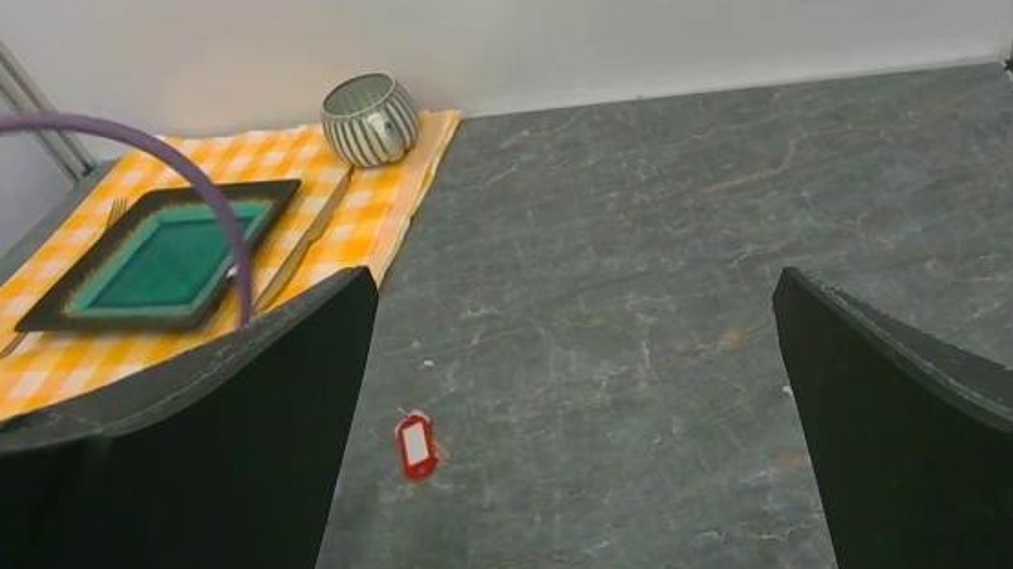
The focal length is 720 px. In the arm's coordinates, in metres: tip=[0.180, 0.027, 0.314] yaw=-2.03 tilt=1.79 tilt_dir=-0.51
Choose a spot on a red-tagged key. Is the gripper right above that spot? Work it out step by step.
Red-tagged key: at (415, 441)
Spot straight below the gripper: below the picture
Error right in the picture ≈ -0.183 m
Error up in the picture ≈ 0.181 m
Picture right, in the arm's axes = (cos(yaw), sin(yaw)) = (cos(-2.03), sin(-2.03)) = (-0.443, -0.896)
Picture up, in the arm's axes = (-sin(yaw), cos(yaw)) = (0.896, -0.443)
Move = error right · picture right + error up · picture up = -0.183 · (-0.443, -0.896) + 0.181 · (0.896, -0.443) = (0.243, 0.084) m
Goal = tip + move = (0.180, 0.027) + (0.243, 0.084) = (0.423, 0.111) m
Distance to move = √(0.243² + 0.084²) = 0.257 m
Lined up (within 0.02 m)? 0.257 ≥ 0.02, so no
